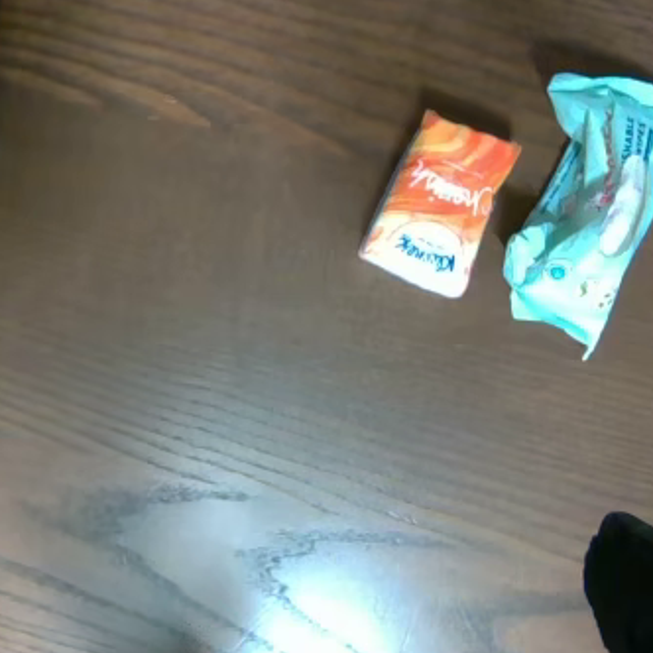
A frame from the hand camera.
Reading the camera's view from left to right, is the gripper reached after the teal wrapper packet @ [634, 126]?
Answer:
no
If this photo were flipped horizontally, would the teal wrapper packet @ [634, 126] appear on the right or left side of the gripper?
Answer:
left
